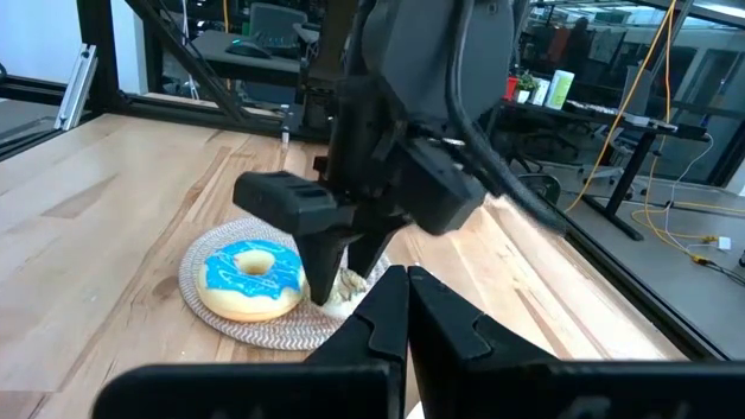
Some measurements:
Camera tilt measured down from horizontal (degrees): 26 deg
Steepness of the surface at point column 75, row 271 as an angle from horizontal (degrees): 0 deg
